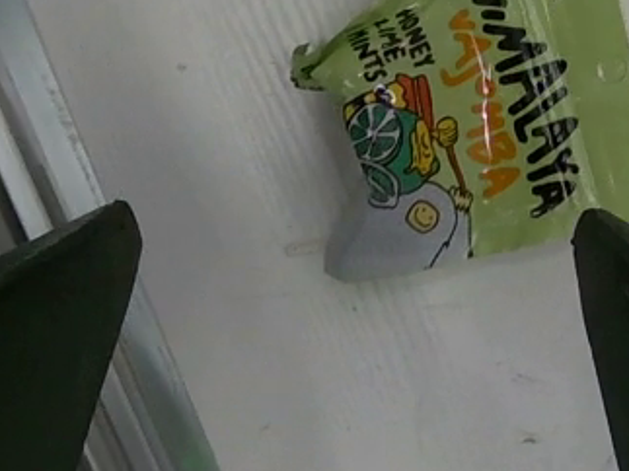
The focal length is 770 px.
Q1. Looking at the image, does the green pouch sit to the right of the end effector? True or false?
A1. True.

